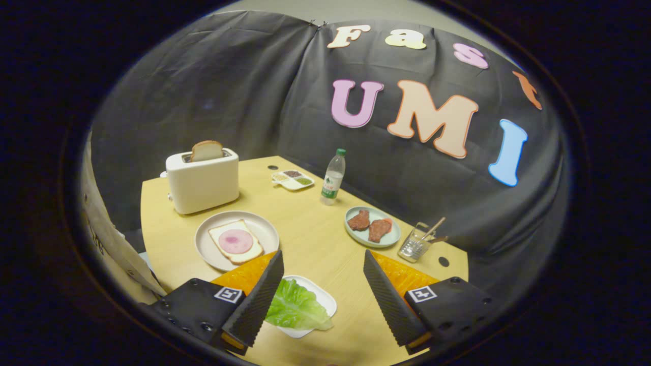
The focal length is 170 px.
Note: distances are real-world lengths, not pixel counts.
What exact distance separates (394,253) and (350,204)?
11.48 inches

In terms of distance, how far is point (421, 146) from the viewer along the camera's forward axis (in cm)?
56.8

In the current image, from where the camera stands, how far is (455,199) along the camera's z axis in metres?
0.525

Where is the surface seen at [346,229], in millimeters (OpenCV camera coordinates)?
(51, 141, 497)

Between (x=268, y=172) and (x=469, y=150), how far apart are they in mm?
868

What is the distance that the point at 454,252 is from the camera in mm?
464

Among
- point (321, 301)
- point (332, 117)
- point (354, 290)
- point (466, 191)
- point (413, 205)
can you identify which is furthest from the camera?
point (332, 117)

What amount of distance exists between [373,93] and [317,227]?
676 millimetres

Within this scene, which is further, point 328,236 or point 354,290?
point 328,236

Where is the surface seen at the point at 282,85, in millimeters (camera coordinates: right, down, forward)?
(-300, -747, 819)

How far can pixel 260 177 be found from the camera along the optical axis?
0.694 meters

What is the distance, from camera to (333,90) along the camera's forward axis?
2.367 feet

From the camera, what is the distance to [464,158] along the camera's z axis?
465 mm

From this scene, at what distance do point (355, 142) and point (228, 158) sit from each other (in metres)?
0.563

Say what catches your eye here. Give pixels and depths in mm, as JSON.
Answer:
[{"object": "upright bread slice", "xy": [206, 150], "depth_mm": 337}, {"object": "toaster", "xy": [202, 182], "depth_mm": 352}, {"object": "plate", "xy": [264, 230], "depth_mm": 404}, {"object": "leafy greens", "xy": [296, 307], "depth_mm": 240}, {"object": "white tray", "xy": [325, 300], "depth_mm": 272}, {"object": "wooden table", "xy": [315, 239], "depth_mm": 453}]

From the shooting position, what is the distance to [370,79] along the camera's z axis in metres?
0.586

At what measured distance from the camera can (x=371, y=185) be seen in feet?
2.552

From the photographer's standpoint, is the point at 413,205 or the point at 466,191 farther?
the point at 413,205
